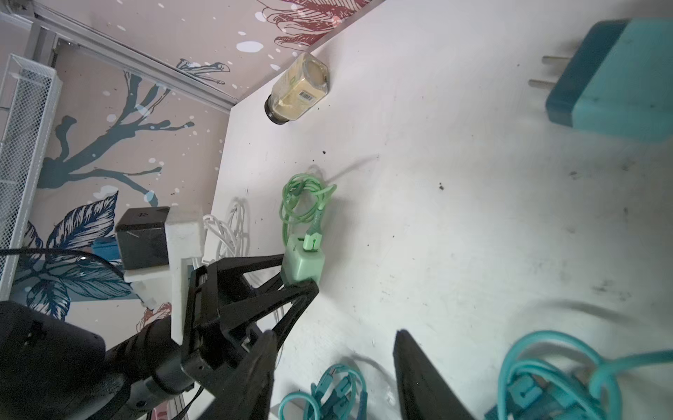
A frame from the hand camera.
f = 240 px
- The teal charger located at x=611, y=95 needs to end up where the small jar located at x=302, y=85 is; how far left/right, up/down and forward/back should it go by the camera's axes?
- left by 16cm, up by 10cm and forward by 19cm
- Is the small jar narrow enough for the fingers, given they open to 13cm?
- yes
